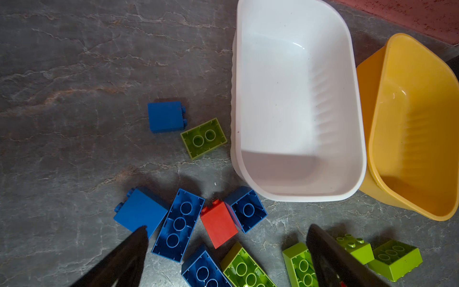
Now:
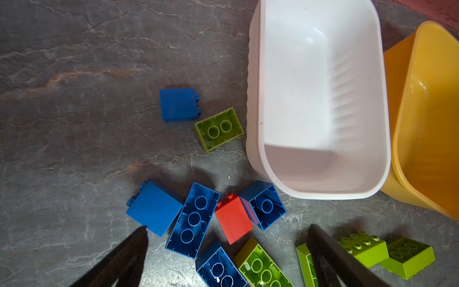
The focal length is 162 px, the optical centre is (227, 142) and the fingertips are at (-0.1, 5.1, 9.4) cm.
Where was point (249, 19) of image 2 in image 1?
[232, 36]
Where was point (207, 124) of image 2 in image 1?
[192, 133]
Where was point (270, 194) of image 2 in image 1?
[252, 198]
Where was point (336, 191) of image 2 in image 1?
[315, 194]
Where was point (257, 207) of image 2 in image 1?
[239, 211]
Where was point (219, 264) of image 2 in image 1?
[204, 268]
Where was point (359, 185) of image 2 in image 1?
[338, 188]
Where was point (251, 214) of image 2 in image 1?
[235, 218]
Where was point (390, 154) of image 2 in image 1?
[365, 157]
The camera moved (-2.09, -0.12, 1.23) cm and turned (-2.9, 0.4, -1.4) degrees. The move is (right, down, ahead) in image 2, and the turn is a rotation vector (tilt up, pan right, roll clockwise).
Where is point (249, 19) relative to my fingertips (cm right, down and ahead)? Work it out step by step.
In image 1: (232, 36)
Lens distortion: small
Corrected for the turn = (232, 36) rotated by (2.9, -0.4, 1.4) degrees = (234, 24)
Disparity in x = 234 − 249 = -15 px
Pixels from centre = 234 − 227 = 7 px
Depth = (focal length × move right − pixels from centre × move ahead) / disparity = (162 × (-2.09) − 7 × 1.23) / (-15) = (-338.58 − 8.61) / (-15) = -347.19 / (-15) = 23.1 cm
Right of the camera ≈ 3.2 cm
Down from the camera ≈ -16.5 cm
Offset = (right, down, depth) − fingertips = (3.2, -16.5, 23.1) − (-0.1, 5.1, 9.4) = (3.3, -21.6, 13.7) cm
Between the fingers? no
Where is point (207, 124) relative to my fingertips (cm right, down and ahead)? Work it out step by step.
In image 1: (192, 133)
Lens distortion: small
Corrected for the turn = (192, 133) rotated by (2.9, -0.4, 1.4) degrees = (191, 124)
Disparity in x = 191 − 207 = -16 px
Pixels from centre = 191 − 227 = -36 px
Depth = (focal length × move right − pixels from centre × move ahead) / disparity = (162 × (-2.09) − (-36) × 1.23) / (-16) = (-338.58 − (-44.28)) / (-16) = -294.3 / (-16) = 18.4 cm
Right of the camera = (x − centre x) × depth / focal length = (207 − 227) × 18.4 / 162 = -2.3 cm
Down from the camera = (y − centre y) × depth / focal length = (124 − 142) × 18.4 / 162 = -2.0 cm
Offset = (right, down, depth) − fingertips = (-2.3, -2.0, 18.4) − (-0.1, 5.1, 9.4) = (-2.2, -7.1, 9.0) cm
Between the fingers? no
